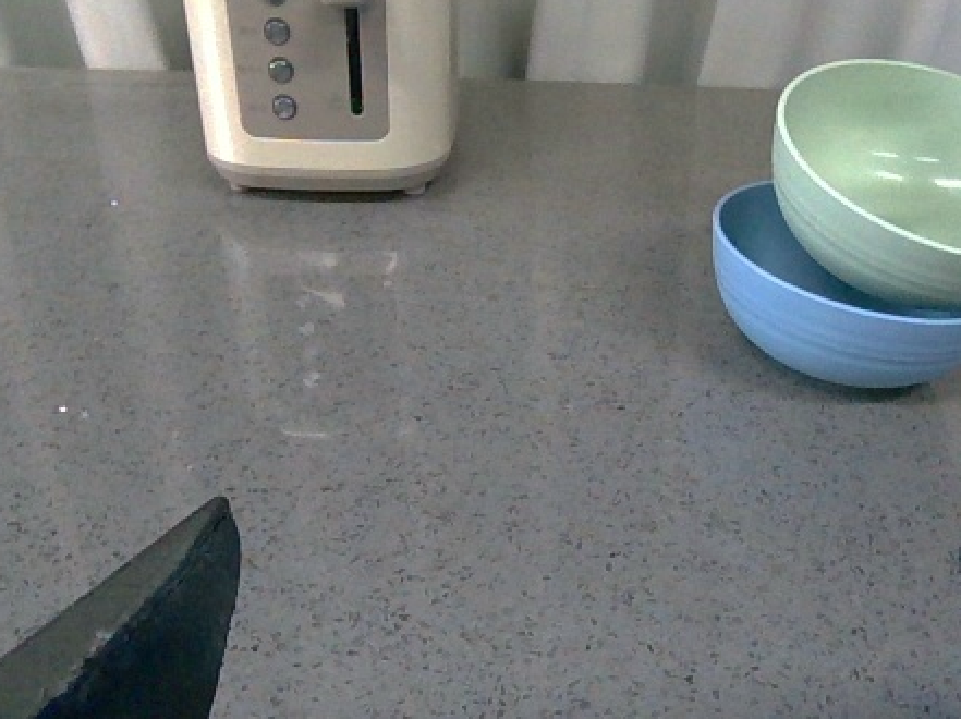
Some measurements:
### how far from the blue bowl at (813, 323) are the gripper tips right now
0.273 m.

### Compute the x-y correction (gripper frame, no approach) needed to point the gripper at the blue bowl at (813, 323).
Right 0.113 m / down 0.096 m.

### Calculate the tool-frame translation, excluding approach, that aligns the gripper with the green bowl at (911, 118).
Right 0.187 m / down 0.045 m.

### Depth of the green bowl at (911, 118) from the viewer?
0.422 m.

